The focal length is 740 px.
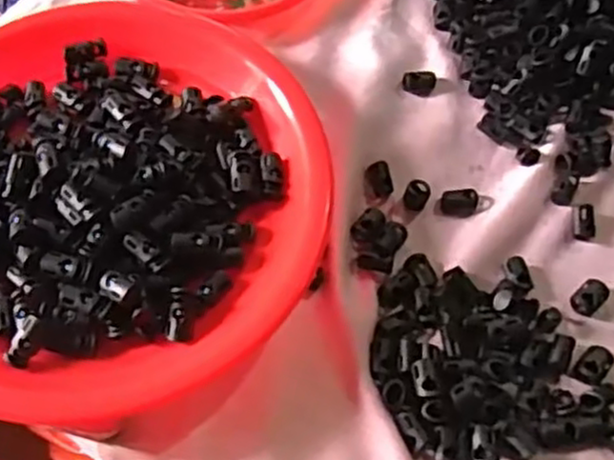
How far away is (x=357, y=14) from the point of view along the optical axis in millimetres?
501

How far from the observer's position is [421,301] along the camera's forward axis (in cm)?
41.2

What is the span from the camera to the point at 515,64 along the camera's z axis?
0.476 meters

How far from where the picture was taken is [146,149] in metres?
0.406

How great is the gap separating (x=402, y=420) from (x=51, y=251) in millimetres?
198

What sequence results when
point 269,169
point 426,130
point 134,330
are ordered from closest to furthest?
point 134,330, point 269,169, point 426,130

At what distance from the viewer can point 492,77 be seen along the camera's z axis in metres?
0.476

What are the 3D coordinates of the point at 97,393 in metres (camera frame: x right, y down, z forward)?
(-0.102, 0.079, 0.354)

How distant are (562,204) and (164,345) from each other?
0.242 m

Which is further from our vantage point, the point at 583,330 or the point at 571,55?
the point at 571,55

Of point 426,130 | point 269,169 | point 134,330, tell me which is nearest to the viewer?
point 134,330

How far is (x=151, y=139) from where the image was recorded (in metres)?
0.411

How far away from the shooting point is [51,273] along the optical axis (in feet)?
1.216

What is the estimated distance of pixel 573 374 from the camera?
1.334 feet

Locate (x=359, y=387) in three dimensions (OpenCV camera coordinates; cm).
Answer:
(2.6, 8.1, 39.2)

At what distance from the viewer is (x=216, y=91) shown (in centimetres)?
44.6

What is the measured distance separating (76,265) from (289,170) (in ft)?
0.421

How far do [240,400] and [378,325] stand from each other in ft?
0.274

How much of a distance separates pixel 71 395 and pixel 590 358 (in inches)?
10.51

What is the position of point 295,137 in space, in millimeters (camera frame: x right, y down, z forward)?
(-7, -53, 423)

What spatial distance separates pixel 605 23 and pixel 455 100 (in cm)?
10.8

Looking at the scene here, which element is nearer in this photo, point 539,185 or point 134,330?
point 134,330
